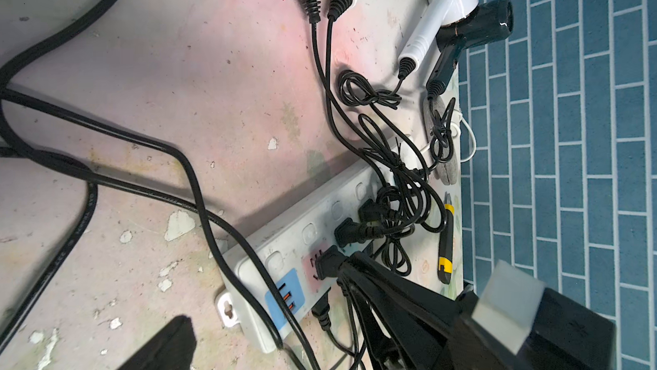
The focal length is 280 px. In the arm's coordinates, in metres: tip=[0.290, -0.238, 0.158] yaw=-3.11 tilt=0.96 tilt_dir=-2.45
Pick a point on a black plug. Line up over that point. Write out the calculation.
Black plug: at (325, 264)
Going straight down, the gripper lands at: (165, 247)
Offset right in the picture ~ 0.118 m
Offset up in the picture ~ -0.029 m
Picture right, in the arm's axes = (cos(yaw), sin(yaw)) = (cos(-3.11), sin(-3.11)) = (-1.000, -0.032)
Picture up, in the arm's axes = (-sin(yaw), cos(yaw)) = (0.032, -1.000)
Move = offset right * picture right + offset up * picture up = 0.118 * (-1.000, -0.032) + (-0.029) * (0.032, -1.000) = (-0.119, 0.025) m
Target = tip + move = (0.290, -0.238) + (-0.119, 0.025) = (0.171, -0.213) m
Distance to move = sqrt((-0.119)**2 + 0.025**2) = 0.122 m
Lined up to begin with (within 0.02 m)? 0.122 >= 0.02, so no
